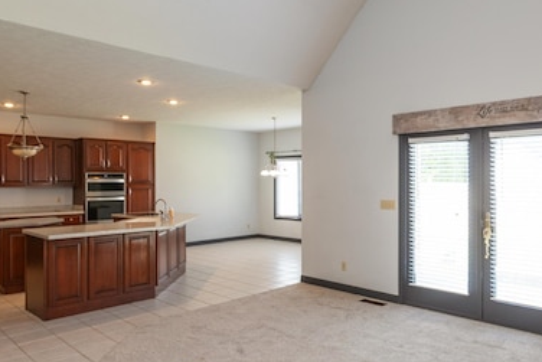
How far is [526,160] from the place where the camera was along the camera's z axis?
3.97 metres

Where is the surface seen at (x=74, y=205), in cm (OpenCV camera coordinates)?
(-377, 47, 859)

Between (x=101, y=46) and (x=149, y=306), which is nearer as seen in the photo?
(x=101, y=46)

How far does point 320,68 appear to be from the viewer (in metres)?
5.80

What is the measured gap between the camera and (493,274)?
13.8 ft

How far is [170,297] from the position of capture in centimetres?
561

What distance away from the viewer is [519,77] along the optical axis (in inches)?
155

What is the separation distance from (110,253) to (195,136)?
5.00 meters

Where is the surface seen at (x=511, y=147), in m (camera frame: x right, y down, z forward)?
(2.43, -0.34, 4.08)

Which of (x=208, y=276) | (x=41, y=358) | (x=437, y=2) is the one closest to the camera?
(x=41, y=358)

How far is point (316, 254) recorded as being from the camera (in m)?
5.97

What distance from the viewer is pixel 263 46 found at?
4.96 m

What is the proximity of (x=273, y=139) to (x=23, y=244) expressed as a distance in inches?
240

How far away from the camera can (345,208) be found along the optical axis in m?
5.57

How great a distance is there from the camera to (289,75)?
5555 mm

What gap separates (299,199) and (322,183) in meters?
4.43

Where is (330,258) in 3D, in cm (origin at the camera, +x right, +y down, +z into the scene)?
(84, 107, 577)

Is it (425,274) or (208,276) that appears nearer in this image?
(425,274)

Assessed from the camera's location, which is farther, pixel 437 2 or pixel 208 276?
pixel 208 276

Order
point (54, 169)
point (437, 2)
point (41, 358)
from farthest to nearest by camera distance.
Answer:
point (54, 169)
point (437, 2)
point (41, 358)

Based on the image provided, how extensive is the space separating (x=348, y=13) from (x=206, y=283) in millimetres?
4221

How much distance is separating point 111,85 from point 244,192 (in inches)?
218

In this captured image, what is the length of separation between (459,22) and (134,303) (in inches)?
197
